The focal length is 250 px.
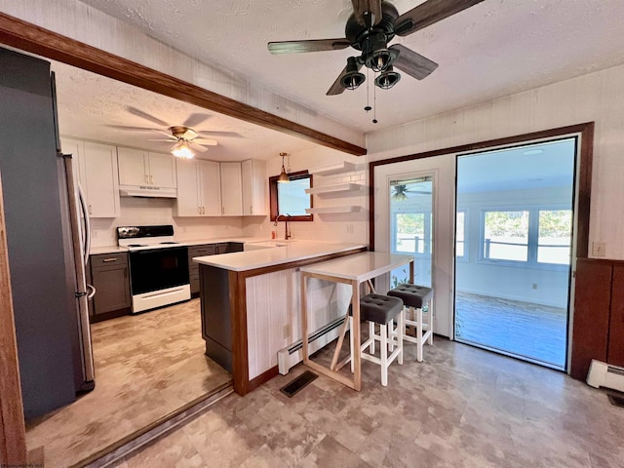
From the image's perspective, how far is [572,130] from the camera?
6.81 ft

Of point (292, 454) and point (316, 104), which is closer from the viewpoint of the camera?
point (292, 454)

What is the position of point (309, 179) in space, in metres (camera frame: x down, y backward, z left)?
(-0.89, -4.12, 0.04)

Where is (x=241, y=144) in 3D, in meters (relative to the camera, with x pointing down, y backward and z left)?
(-1.31, -3.69, 1.03)

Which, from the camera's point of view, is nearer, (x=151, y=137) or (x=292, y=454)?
(x=292, y=454)

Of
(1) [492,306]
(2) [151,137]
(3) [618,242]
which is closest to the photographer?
(3) [618,242]

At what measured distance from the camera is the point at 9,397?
1059 mm

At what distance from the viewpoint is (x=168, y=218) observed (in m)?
4.45

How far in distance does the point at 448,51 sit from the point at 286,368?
2.73 meters

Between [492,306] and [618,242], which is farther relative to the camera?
[492,306]

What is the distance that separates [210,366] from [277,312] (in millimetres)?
832

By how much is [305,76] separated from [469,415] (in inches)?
108

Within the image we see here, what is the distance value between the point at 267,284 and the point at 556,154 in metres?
3.99

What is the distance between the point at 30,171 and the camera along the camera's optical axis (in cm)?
157

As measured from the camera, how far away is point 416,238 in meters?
3.08

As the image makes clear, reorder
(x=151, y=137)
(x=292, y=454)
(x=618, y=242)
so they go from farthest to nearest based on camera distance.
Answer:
(x=151, y=137) → (x=618, y=242) → (x=292, y=454)

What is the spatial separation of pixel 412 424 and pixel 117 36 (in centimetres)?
292

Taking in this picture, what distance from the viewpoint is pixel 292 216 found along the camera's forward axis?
442cm

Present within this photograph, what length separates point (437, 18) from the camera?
110 centimetres

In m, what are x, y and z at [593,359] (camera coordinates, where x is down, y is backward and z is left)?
(1.02, -2.05, -2.29)

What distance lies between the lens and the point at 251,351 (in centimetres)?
202

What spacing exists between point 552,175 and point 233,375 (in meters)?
5.31

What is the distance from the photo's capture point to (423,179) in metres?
2.94
